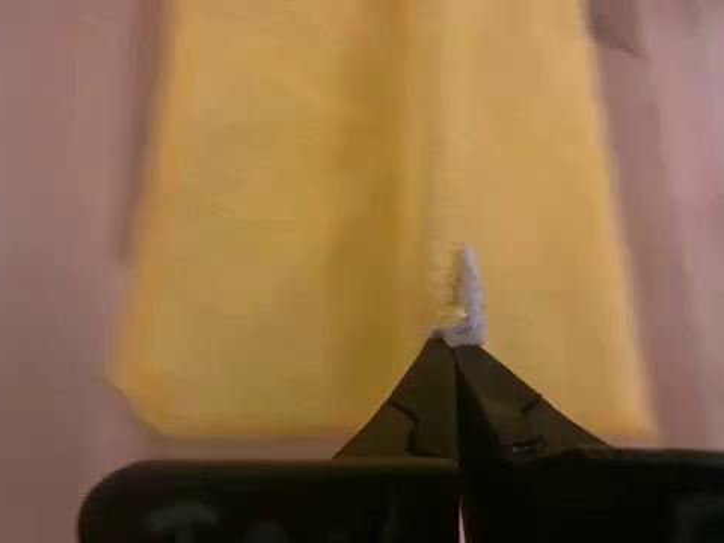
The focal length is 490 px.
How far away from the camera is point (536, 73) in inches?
7.48

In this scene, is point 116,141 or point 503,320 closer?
point 116,141

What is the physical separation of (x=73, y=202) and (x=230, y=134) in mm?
44

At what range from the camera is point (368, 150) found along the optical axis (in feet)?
0.516

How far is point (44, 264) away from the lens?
0.388 feet

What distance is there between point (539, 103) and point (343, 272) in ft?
0.357

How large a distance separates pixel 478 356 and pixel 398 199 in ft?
0.248

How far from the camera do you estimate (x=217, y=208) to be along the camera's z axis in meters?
0.135

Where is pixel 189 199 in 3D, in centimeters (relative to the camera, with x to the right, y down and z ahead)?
(-4.6, -1.9, 13.3)

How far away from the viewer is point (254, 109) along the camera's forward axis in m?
0.146

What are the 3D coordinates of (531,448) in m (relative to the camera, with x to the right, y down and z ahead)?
(0.021, 0.022, 0.060)

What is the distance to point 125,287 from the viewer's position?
0.404ft

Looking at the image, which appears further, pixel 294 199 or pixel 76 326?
pixel 294 199

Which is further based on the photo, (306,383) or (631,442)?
(631,442)

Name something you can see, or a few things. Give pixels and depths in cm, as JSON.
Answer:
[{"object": "yellow towel", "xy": [540, 272], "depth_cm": 16.9}]

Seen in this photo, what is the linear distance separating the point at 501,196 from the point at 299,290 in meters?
0.080

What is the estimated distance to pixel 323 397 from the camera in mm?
133

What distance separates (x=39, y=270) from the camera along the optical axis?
117mm
